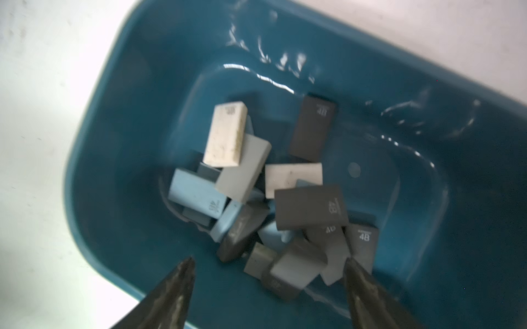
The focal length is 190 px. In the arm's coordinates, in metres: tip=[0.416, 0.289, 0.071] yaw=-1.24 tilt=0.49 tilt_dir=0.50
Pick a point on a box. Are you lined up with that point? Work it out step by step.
Box: at (128, 143)
Going straight down, the gripper lands at: (271, 233)
Gap right in the image ≈ -0.106 m
Gap up in the image ≈ 0.064 m
Image right, in the arm's axes = (cos(yaw), sin(yaw)) = (cos(-1.24), sin(-1.24)) = (0.325, -0.946)
Image up, in the arm's axes = (-sin(yaw), cos(yaw)) = (0.946, 0.325)
Move = gap right * image right + gap up * image up = -0.106 * (0.325, -0.946) + 0.064 * (0.946, 0.325) = (0.026, 0.121) m
New position = tip + move = (0.416, 0.289) + (0.026, 0.121) = (0.442, 0.410) m
Distance to move = sqrt(0.026^2 + 0.121^2) = 0.124 m
Lined up (within 0.02 m)? 0.124 >= 0.02, so no
